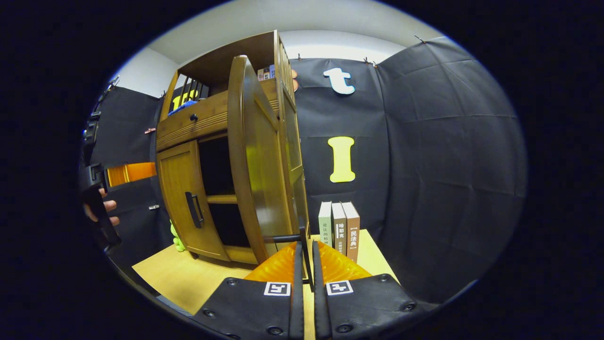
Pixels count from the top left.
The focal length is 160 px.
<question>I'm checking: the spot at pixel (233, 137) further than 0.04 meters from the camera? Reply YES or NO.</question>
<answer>YES.</answer>
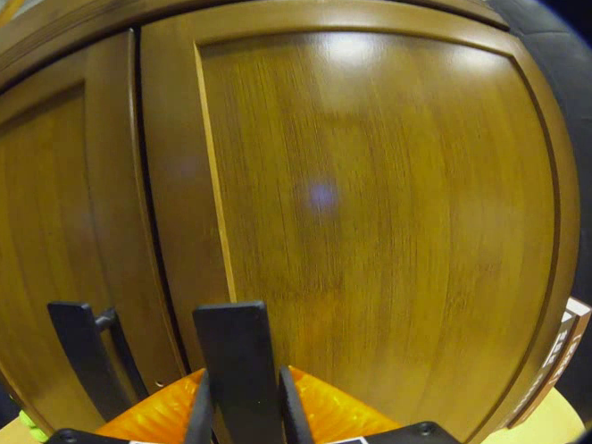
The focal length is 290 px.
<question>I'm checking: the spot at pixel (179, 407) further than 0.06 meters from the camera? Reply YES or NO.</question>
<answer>YES.</answer>
